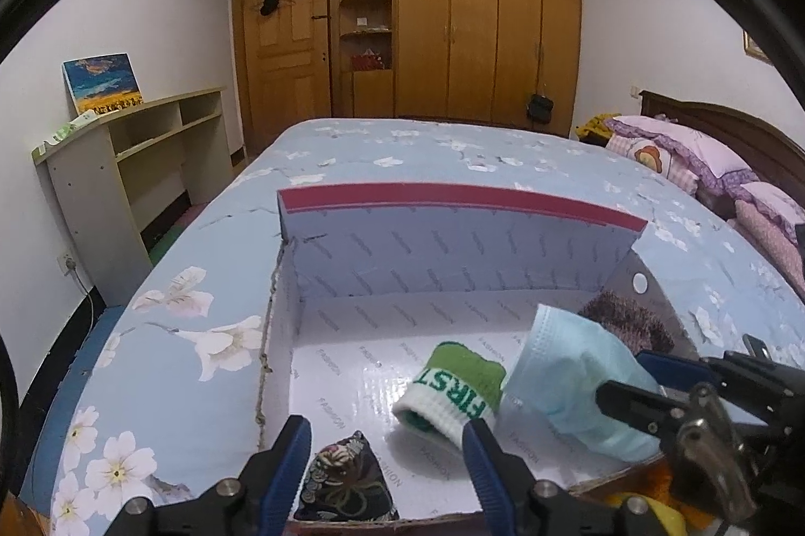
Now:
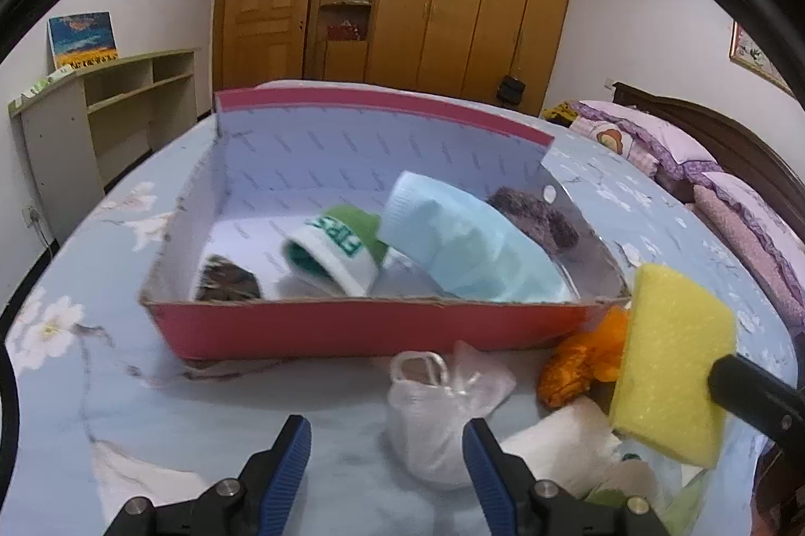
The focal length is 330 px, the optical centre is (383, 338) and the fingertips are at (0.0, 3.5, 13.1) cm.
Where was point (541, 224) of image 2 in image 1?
[644, 339]
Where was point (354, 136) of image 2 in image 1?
[444, 235]
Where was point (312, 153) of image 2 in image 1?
[396, 255]
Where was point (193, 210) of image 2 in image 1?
[274, 356]
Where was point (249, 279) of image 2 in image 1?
[371, 467]
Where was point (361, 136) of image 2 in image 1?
[452, 235]
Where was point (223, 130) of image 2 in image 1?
[291, 235]
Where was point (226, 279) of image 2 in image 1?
[349, 477]
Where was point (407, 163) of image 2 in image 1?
[502, 260]
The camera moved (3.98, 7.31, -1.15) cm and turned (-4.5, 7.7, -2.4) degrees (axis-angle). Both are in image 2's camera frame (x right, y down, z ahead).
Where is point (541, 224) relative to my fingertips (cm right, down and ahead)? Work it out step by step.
In image 1: (644, 339)
Lens distortion: too large to triangulate
Depth ≈ 20.6 cm
Right of the camera ≈ 11.2 cm
Down from the camera ≈ -8.1 cm
Offset = (right, down, depth) - fingertips = (11.2, -8.1, 20.6) - (0.0, 3.5, 13.1) = (11.2, -11.6, 7.5) cm
Would the fingertips close on that exact spot? no
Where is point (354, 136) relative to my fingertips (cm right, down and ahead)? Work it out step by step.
In image 1: (444, 235)
Lens distortion: too large to triangulate
Depth ≈ 21.9 cm
Right of the camera ≈ -2.3 cm
Down from the camera ≈ -15.5 cm
Offset = (right, down, depth) - fingertips = (-2.3, -15.5, 21.9) - (0.0, 3.5, 13.1) = (-2.3, -19.0, 8.8) cm
Would the fingertips close on that exact spot? no
